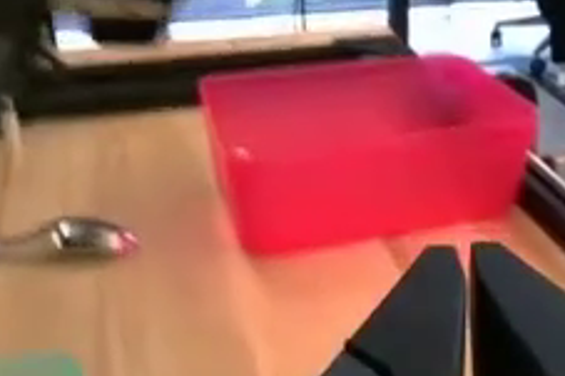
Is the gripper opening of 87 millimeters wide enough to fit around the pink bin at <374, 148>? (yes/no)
no
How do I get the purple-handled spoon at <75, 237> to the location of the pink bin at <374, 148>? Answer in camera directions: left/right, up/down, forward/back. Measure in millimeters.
166 millimeters to the right, 50 millimeters up, 7 millimeters back
